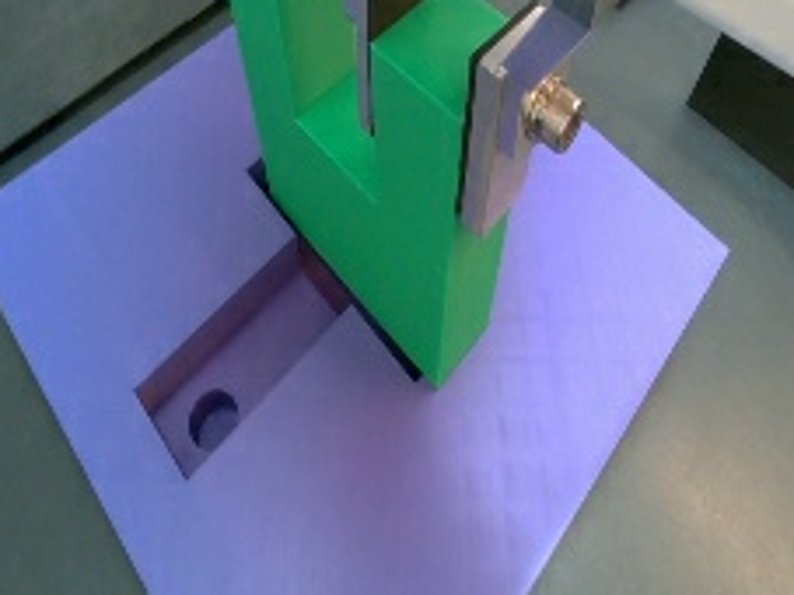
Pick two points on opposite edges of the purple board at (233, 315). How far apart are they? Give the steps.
Real span ≈ 24.1 cm
Opposite edges: (16, 185), (571, 518)
Span in the image = √((571 − 16)² + (518 − 185)²) = 647 px
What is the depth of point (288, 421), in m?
0.194
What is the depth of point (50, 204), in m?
0.226
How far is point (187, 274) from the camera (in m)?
0.216
